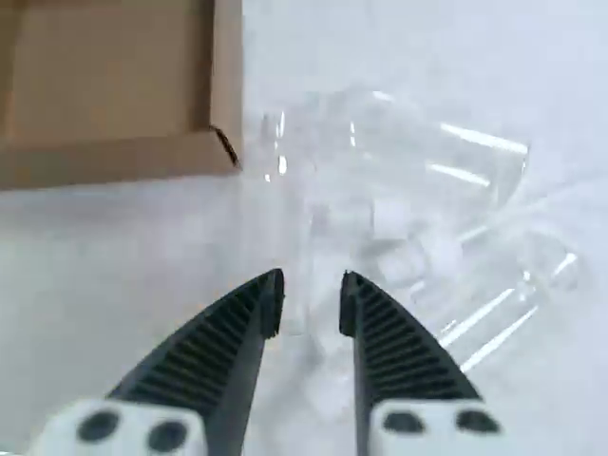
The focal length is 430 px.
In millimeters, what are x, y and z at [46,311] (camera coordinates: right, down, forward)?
(-143, 44, 230)

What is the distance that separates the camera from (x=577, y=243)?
22.7 cm

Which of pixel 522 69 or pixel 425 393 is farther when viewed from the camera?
pixel 522 69

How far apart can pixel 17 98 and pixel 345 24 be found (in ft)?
0.694

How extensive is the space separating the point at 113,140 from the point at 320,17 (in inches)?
6.09

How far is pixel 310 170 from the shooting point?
24.3 cm

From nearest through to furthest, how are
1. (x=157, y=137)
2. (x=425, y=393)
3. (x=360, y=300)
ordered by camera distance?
(x=425, y=393)
(x=360, y=300)
(x=157, y=137)

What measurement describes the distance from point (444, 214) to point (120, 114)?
0.200m

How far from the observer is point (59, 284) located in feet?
0.767

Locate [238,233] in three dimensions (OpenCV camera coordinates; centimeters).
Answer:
(-4.0, 0.3, 23.5)

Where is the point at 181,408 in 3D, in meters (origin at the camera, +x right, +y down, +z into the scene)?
(-0.024, 0.034, 0.080)

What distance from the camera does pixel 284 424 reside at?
0.210 metres

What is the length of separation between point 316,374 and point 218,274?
0.241ft

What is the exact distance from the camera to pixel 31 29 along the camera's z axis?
28.3cm

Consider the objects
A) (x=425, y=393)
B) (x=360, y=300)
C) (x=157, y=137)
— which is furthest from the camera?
(x=157, y=137)

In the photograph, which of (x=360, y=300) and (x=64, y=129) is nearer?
(x=360, y=300)

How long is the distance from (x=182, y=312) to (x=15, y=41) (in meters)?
0.215

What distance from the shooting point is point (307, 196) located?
0.784ft

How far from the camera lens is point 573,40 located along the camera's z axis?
0.882ft

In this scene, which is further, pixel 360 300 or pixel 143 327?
pixel 143 327

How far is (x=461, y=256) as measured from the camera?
0.226 meters

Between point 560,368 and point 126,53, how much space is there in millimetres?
307

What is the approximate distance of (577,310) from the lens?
21.8cm
